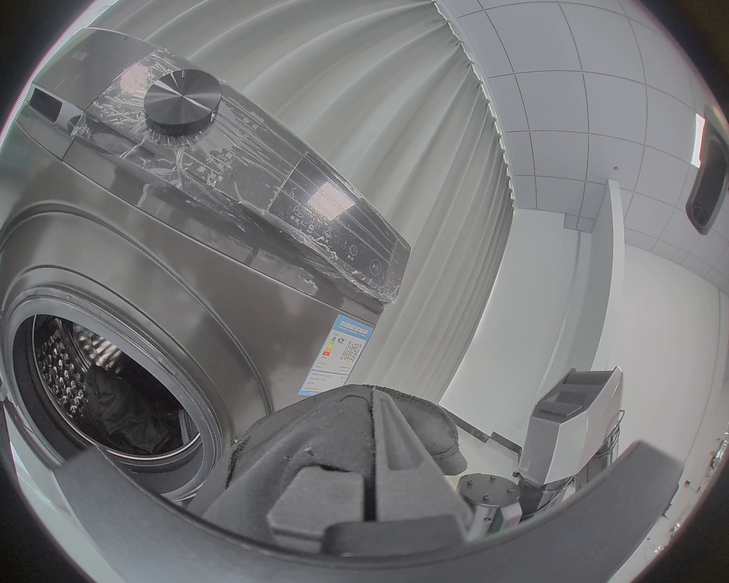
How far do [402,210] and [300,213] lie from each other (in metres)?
0.808

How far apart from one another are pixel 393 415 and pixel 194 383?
196mm

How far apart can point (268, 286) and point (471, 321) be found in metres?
2.192

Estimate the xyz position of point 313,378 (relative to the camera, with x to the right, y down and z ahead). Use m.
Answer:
(-0.060, 0.103, 0.218)

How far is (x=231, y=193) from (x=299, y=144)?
0.078m

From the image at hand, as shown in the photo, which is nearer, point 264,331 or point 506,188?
point 264,331

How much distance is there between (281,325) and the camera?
0.178m

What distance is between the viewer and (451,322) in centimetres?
156.6

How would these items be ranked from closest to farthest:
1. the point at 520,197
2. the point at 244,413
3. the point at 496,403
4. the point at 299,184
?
the point at 299,184 < the point at 244,413 < the point at 496,403 < the point at 520,197

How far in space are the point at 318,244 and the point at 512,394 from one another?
254.3 cm

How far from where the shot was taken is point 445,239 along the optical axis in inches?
44.05

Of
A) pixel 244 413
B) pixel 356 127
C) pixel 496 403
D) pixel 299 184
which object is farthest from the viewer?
pixel 496 403

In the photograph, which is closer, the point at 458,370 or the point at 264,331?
the point at 264,331

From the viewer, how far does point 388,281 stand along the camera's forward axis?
0.243m

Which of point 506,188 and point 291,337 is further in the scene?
point 506,188

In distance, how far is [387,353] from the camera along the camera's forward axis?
109.5cm

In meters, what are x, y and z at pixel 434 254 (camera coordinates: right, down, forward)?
(0.403, -0.211, 1.087)

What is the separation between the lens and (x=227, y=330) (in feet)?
0.490

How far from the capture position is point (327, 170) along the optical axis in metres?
0.171

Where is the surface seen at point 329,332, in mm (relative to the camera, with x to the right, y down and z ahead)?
(-39, 46, 215)

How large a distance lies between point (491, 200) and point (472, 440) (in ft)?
7.964

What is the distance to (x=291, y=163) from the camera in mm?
145

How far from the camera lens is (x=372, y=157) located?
648 mm
